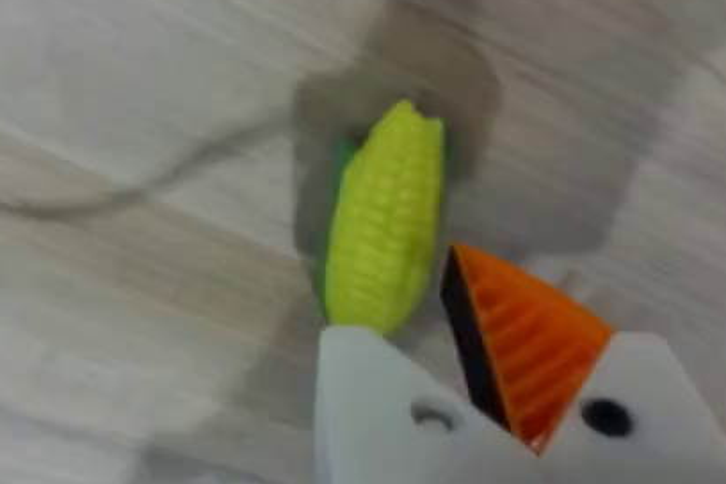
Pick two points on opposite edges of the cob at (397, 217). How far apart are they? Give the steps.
Physical span ≈ 3.2 cm
Opposite edges: (333, 207), (440, 225)
Span in pixels = √((440 - 333)² + (225 - 207)²) = 109 px
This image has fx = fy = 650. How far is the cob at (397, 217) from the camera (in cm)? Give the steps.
Depth = focal length × physical span / span in pixels = 650 × 3.2 / 109 = 19.1 cm
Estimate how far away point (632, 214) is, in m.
0.21
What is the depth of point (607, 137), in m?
0.20
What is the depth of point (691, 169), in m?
0.20
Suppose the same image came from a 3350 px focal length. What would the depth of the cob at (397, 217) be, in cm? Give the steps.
Depth = focal length × physical span / span in pixels = 3350 × 3.2 / 109 = 98.3 cm
